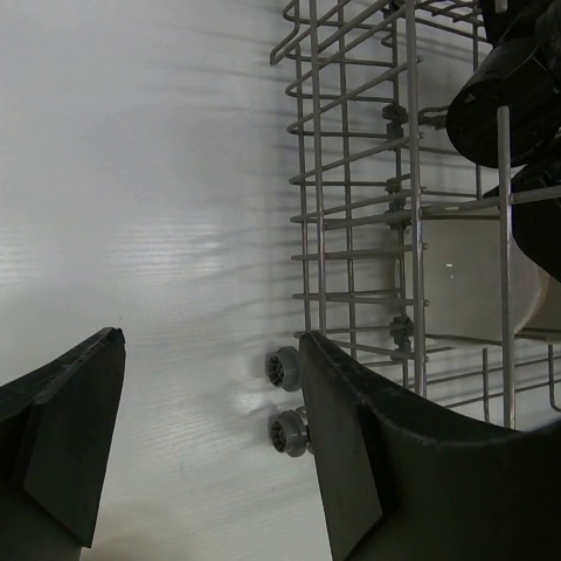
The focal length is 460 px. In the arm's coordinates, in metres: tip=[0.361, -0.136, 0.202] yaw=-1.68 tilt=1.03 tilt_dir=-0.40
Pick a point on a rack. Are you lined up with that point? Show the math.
Rack: at (359, 57)
Going straight down, the gripper lands at: (106, 328)
Gap right in the picture ≈ 0.213 m
Gap up in the picture ≈ 0.239 m
Picture right, in the arm's axes = (cos(yaw), sin(yaw)) = (cos(-1.68), sin(-1.68)) = (-0.109, -0.994)
Picture up, in the arm's axes = (-sin(yaw), cos(yaw)) = (0.994, -0.109)
Move = gap right × picture right + gap up × picture up = 0.213 × (-0.109, -0.994) + 0.239 × (0.994, -0.109) = (0.214, -0.238) m
Target = tip + move = (0.361, -0.136) + (0.214, -0.238) = (0.575, -0.374) m
Length of the move = √(0.214² + (-0.238)²) = 0.320 m
Lined up (within 0.02 m)? 0.320 ≥ 0.02, so no
